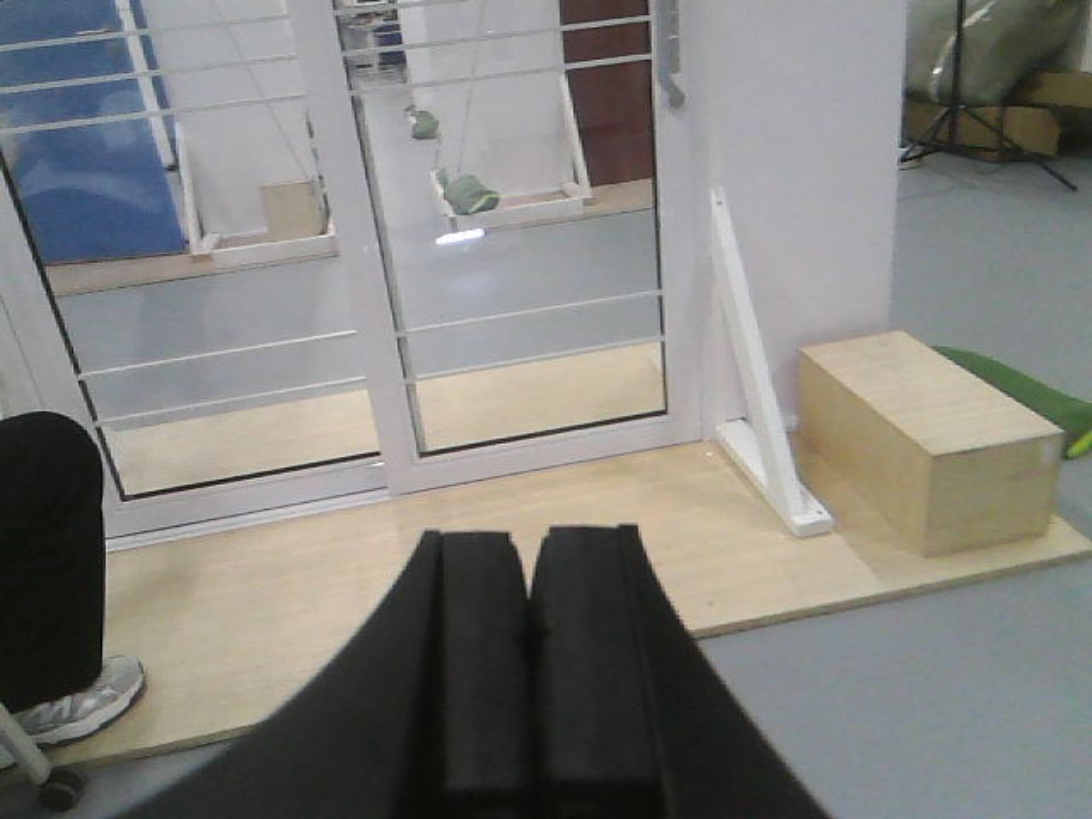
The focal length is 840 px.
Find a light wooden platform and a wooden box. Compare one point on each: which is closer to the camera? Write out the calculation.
Light wooden platform: at (343, 580), depth ≈ 161.1 cm
Wooden box: at (929, 437), depth ≈ 144.1 cm
Depths: 144.1 < 161.1
Closer to the camera: wooden box
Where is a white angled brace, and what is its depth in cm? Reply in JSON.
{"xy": [758, 391], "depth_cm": 166.3}
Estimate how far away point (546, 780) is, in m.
0.08
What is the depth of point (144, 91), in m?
1.50
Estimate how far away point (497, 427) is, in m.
1.91
